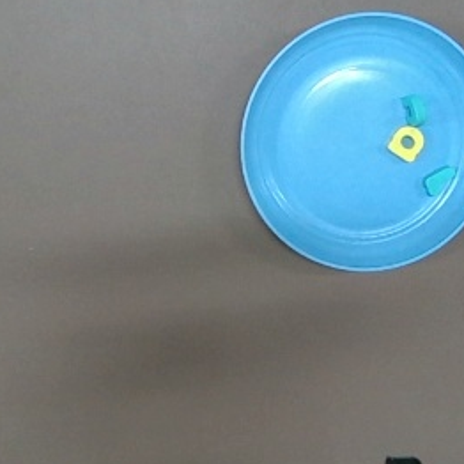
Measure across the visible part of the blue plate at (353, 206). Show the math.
Real size ≈ 19.7 cm
Edge pixels: (369, 13), (369, 270)
Size in the image = 270 − 13 = 257 px
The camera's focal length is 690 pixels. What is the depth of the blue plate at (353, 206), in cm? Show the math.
Distance from the camera = focal length × real size / size in the image = 690 × 19.7 / 257 = 52.9 cm
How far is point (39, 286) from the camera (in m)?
0.558
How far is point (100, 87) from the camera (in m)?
0.531
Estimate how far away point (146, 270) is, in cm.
55.8
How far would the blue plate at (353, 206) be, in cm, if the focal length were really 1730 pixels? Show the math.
Distance from the camera = focal length × real size / size in the image = 1730 × 19.7 / 257 = 132.6 cm
